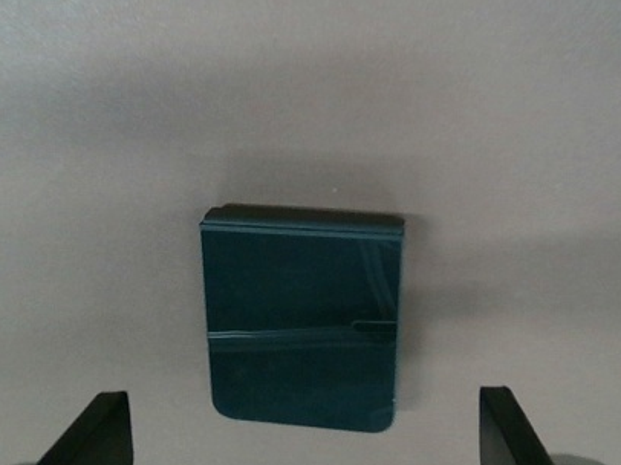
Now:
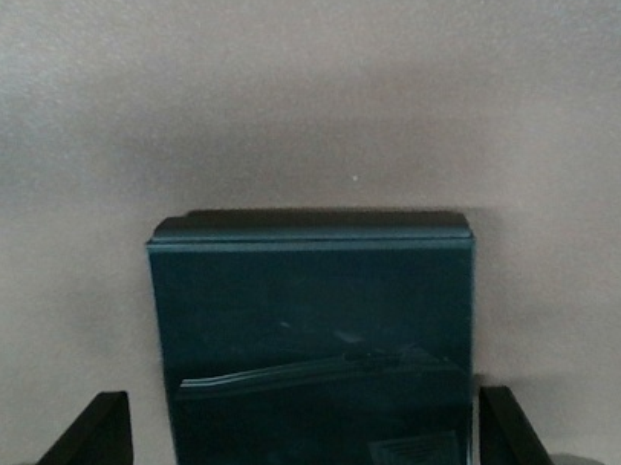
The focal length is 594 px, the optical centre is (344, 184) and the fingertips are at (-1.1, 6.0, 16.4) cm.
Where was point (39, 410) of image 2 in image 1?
[117, 328]
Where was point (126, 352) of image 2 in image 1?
[178, 293]
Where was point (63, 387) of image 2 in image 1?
[134, 314]
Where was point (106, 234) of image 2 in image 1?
[172, 214]
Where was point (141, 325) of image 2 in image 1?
[190, 274]
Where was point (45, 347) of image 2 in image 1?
[124, 287]
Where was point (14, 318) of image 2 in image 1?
[106, 265]
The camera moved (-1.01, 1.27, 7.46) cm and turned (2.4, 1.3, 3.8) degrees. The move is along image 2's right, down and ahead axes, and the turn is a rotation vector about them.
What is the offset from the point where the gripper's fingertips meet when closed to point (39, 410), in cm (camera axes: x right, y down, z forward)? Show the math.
In image 1: (117, 328)
Lens distortion: small
With the camera's turn undone = (117, 328) rotated by (-2.4, -1.3, -3.8) degrees = (110, 372)
Shift in x = 110 - 39 = 71 px
Pixels from centre = 110 - 344 = -234 px
Depth = (focal length × move right - pixels from centre × move ahead) / shift = (594 × (-1.01) - (-234) × 7.46) / 71 = (-599.94 - (-1745.64)) / 71 = 1145.7 / 71 = 16.1 cm
Right of the camera = (x - centre x) × depth / focal length = (39 - 344) × 16.1 / 594 = -8.3 cm
Down from the camera = (y - centre y) × depth / focal length = (410 - 184) × 16.1 / 594 = 6.1 cm
From the fingertips = (right, down, depth) - fingertips = (-8.3, 6.1, 16.1) - (-1.1, 6.0, 16.4) = (-7.2, 0.1, -0.3) cm
Is that point where the fingertips would close? no
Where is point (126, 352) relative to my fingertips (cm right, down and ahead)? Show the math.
In image 1: (178, 293)
Lens distortion: small
With the camera's turn undone = (178, 293) rotated by (-2.4, -1.3, -3.8) degrees = (170, 331)
Shift in x = 170 - 126 = 44 px
Pixels from centre = 170 - 344 = -174 px
Depth = (focal length × move right - pixels from centre × move ahead) / shift = (594 × (-1.01) - (-174) × 7.46) / 44 = (-599.94 - (-1298.04)) / 44 = 698.1 / 44 = 15.9 cm
Right of the camera = (x - centre x) × depth / focal length = (126 - 344) × 15.9 / 594 = -5.8 cm
Down from the camera = (y - centre y) × depth / focal length = (352 - 184) × 15.9 / 594 = 4.5 cm
From the fingertips = (right, down, depth) - fingertips = (-5.8, 4.5, 15.9) - (-1.1, 6.0, 16.4) = (-4.7, -1.5, -0.5) cm
Is that point where the fingertips would close? maybe
